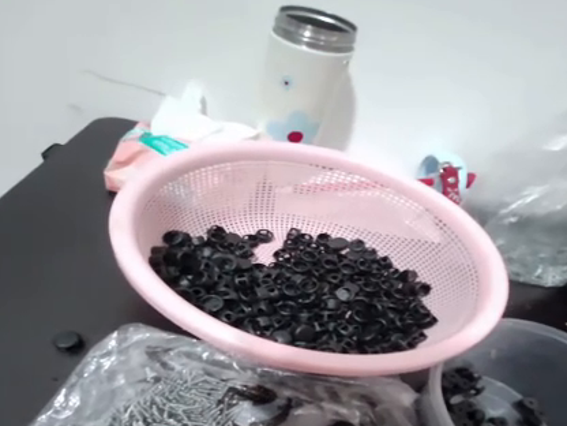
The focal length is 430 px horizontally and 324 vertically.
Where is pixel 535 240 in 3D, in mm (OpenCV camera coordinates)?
(309, 45, 519)

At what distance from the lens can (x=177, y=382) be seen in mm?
271

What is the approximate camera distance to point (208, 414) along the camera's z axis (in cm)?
25.6

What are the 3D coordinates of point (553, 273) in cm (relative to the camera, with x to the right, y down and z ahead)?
(30.9, 8.9, 46.9)

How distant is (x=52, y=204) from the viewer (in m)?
0.411

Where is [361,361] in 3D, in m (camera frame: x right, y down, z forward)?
(0.043, 0.107, 0.217)

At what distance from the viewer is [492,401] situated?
0.303 meters

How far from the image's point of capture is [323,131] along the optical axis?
1.637 feet

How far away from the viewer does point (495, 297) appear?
0.292 metres

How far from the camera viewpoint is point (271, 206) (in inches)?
19.24

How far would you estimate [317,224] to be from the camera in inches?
17.95

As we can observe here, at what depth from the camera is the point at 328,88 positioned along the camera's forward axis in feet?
1.473
